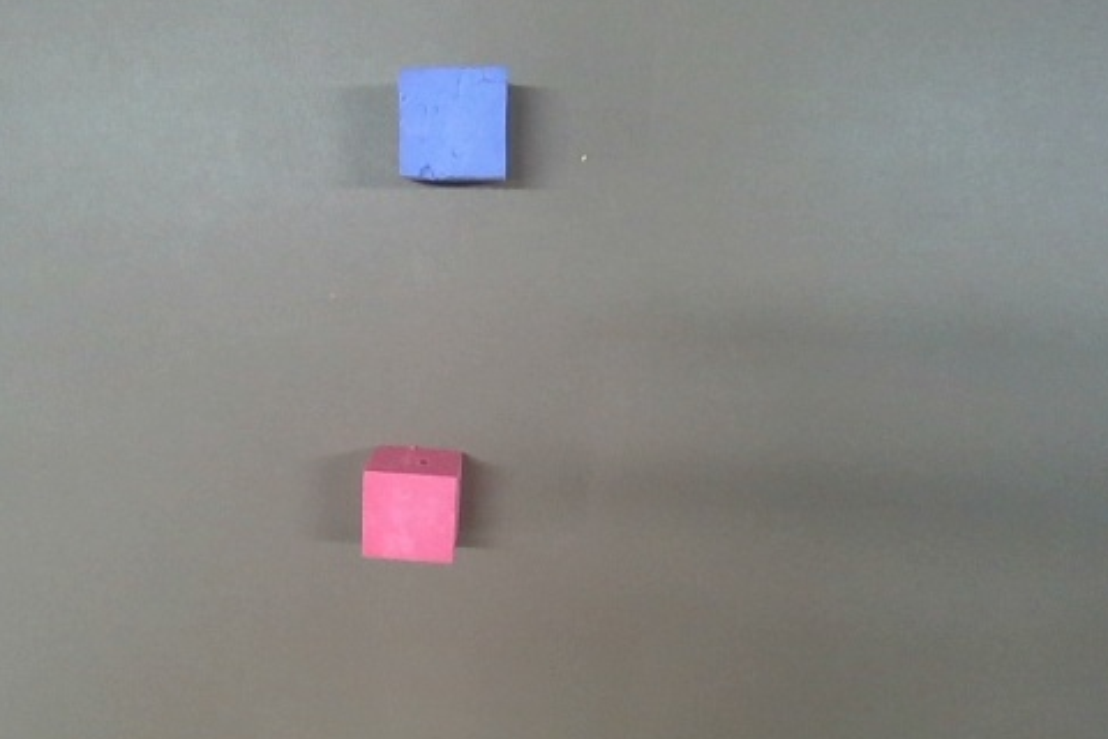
How wide is the block at (451, 109) where the fingers would close on it?
6.0 centimeters.
